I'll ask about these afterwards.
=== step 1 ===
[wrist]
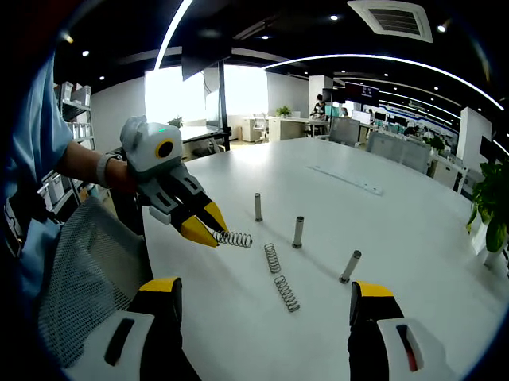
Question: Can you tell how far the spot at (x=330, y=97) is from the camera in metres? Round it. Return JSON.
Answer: {"result_m": 2.8}

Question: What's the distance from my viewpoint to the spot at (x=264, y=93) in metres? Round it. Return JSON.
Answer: {"result_m": 4.4}

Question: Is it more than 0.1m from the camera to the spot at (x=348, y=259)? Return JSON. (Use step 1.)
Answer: {"result": true}

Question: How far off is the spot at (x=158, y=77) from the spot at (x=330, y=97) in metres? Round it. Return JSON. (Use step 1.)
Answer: {"result_m": 4.2}

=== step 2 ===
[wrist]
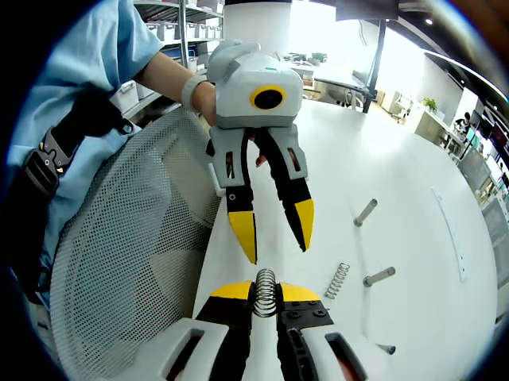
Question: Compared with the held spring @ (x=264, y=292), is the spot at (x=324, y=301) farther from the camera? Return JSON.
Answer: {"result": true}

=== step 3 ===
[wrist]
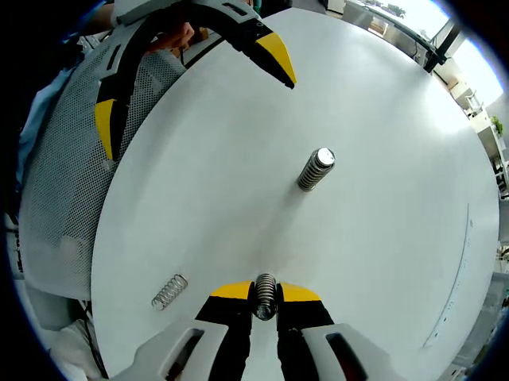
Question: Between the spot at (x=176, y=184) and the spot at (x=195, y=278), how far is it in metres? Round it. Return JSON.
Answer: {"result_m": 0.1}

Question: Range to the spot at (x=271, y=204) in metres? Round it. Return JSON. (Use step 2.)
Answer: {"result_m": 0.3}

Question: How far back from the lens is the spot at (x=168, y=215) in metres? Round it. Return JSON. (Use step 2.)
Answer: {"result_m": 0.2}

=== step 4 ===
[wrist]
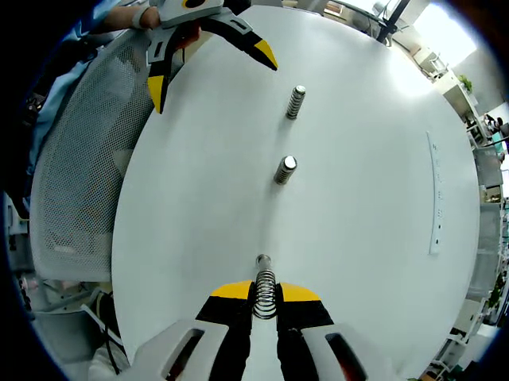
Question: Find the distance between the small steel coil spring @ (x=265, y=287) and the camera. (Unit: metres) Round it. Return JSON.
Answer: {"result_m": 0.1}

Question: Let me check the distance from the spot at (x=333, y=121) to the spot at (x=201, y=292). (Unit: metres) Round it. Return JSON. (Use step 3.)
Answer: {"result_m": 0.2}

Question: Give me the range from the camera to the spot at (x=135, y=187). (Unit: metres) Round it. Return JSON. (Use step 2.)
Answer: {"result_m": 0.2}

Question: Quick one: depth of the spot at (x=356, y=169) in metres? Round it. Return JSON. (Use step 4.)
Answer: {"result_m": 0.2}

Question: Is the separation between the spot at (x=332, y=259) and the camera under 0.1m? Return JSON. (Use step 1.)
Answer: {"result": false}

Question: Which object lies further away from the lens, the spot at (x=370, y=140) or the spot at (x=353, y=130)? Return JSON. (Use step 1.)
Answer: {"result": "spot at (x=353, y=130)"}

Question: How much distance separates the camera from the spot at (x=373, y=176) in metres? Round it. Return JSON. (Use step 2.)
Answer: {"result_m": 0.3}

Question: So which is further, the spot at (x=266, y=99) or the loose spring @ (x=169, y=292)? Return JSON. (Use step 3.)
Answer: {"result": "spot at (x=266, y=99)"}

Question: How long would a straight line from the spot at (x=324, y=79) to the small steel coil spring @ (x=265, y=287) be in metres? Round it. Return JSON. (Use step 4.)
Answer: {"result_m": 0.3}

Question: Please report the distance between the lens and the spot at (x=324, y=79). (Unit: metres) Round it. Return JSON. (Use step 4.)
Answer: {"result_m": 0.2}

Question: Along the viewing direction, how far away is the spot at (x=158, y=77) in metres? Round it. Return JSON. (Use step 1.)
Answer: {"result_m": 2.8}

